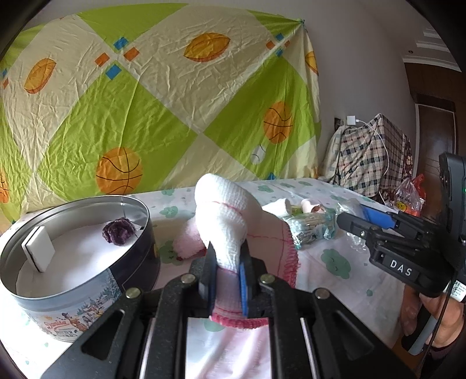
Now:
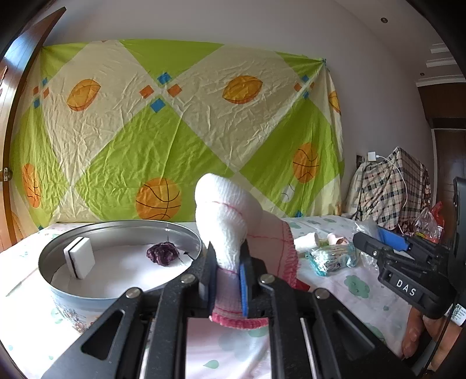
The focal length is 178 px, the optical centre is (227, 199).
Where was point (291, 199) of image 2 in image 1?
[263, 160]
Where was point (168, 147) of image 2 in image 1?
[125, 114]
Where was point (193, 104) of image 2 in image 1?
[151, 66]
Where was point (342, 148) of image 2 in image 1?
[318, 108]
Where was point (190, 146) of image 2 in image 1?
[148, 110]
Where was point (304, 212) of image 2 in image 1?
[277, 174]
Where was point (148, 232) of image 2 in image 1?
[103, 209]
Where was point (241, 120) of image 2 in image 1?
[204, 78]
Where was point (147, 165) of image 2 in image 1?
[104, 136]
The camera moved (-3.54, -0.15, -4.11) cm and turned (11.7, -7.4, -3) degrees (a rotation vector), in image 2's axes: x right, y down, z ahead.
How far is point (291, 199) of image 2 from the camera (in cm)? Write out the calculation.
In image 1: (263, 160)
Lens distortion: small
Corrected for the turn = (263, 160) rotated by (-11.7, 7.4, 3) degrees = (288, 199)
Parallax in x = 288 − 291 = -3 px, too small to triangulate
Depth ≈ 65.4 cm
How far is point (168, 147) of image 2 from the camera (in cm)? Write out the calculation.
In image 1: (125, 114)
Lens distortion: too large to triangulate
Depth ≈ 49.1 cm
